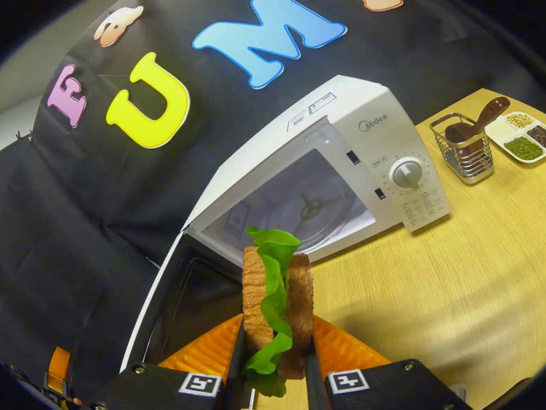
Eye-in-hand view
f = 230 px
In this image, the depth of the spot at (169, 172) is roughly 69.2 cm.
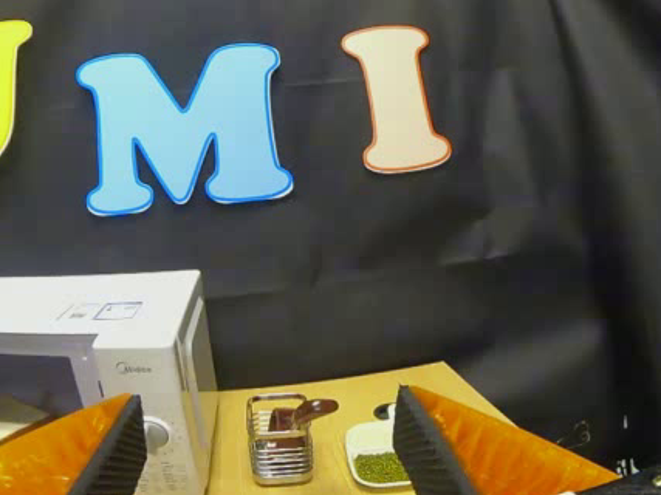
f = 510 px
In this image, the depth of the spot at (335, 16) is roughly 80.9 cm.
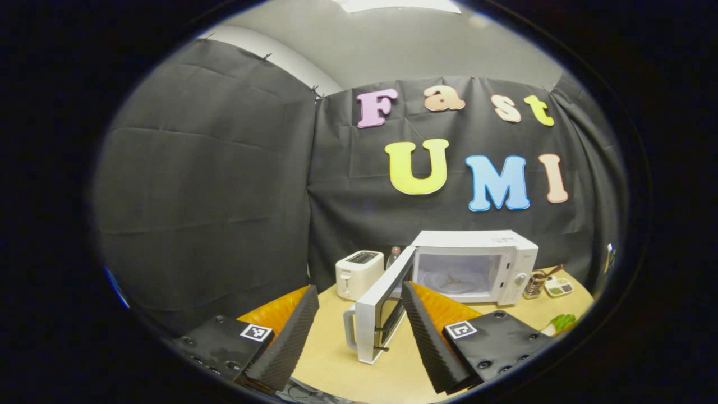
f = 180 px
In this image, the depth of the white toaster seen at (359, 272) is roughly 59.9 cm.
